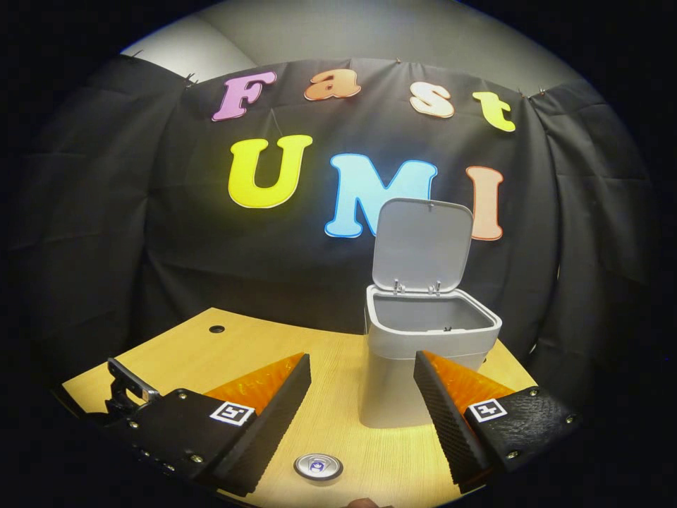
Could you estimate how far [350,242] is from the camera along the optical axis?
0.703 metres

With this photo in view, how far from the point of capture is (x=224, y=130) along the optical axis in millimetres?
671

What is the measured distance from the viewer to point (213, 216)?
2.320 feet

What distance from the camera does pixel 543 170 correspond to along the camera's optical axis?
1.937ft

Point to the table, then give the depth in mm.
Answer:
(249, 348), 531 mm

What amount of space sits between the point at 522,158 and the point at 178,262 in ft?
4.778

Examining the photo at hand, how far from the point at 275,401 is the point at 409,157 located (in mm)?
778

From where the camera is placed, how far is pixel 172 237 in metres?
0.713

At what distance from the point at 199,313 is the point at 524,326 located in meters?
1.328

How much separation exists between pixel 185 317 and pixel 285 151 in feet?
2.676

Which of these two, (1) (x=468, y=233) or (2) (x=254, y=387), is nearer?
(2) (x=254, y=387)

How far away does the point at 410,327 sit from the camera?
17.05 inches

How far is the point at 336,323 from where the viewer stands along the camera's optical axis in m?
0.731

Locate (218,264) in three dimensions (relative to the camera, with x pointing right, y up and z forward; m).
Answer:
(-0.430, -0.041, 0.724)

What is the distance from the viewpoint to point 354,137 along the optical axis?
2.203ft

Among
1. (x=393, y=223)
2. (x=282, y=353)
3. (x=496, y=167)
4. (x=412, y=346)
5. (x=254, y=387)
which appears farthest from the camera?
(x=496, y=167)

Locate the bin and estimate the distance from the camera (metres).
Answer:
[405, 381], 0.253 metres

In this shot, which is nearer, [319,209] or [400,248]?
[400,248]

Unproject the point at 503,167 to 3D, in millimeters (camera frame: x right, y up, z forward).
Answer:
(609, 384, 624)
